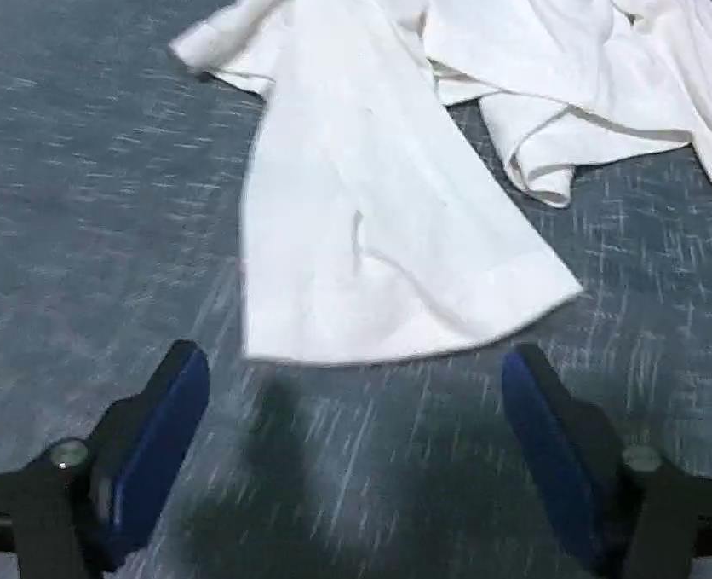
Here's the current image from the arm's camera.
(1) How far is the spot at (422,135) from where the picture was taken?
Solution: About 19.0 centimetres
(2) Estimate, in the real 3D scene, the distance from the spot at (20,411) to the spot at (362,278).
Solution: About 12.8 centimetres
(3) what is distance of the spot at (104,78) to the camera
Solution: About 22.0 centimetres
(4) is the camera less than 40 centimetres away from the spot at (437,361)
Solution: Yep
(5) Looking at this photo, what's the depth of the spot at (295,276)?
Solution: About 17.0 centimetres
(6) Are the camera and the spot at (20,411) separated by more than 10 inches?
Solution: Nope
